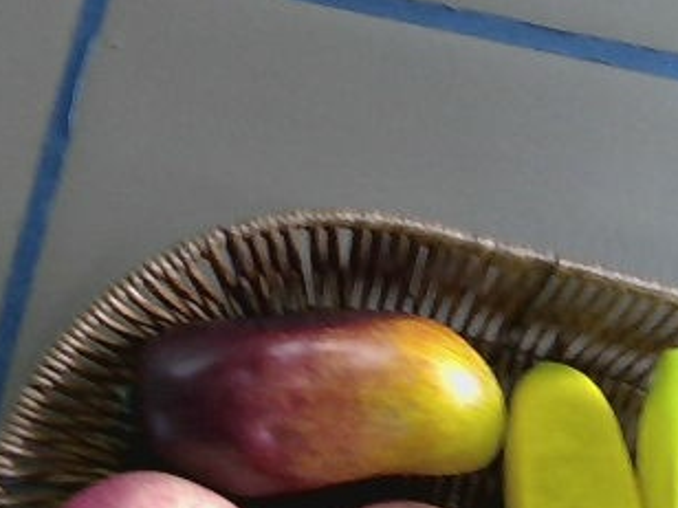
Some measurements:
The estimated depth of pixel 230,38 from the camera is 38.6 centimeters.
The image puts pixel 128,324 at a depth of 34.3 centimeters.
Pixel 192,267 has a depth from the camera of 33.8 centimeters.
The distance separating pixel 14,269 and pixel 128,324 is roughly 6.4 centimeters.
